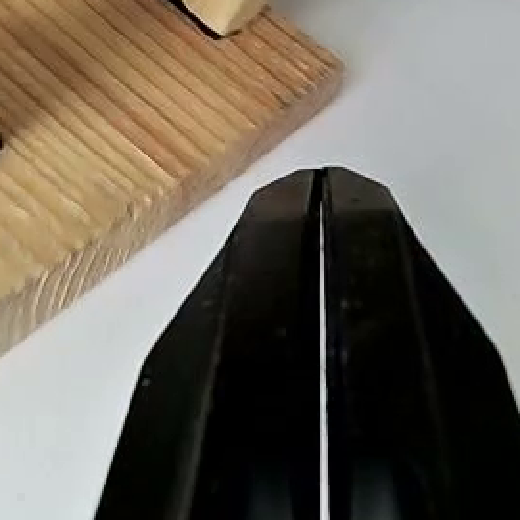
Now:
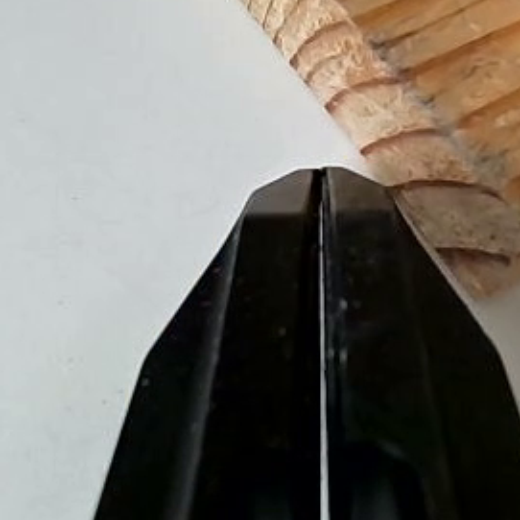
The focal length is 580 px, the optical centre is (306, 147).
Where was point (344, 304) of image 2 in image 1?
on the gripper
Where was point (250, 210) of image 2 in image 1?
on the gripper
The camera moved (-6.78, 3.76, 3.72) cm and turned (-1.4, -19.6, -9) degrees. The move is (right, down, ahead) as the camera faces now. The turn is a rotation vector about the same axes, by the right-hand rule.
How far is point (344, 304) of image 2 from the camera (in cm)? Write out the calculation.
Same point in image 1: it moves with the camera, so can't triangulate
Depth by eye ≈ 6.4 cm
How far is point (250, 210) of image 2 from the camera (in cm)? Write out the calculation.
Same point in image 1: it moves with the camera, so can't triangulate
Depth by eye ≈ 7.8 cm
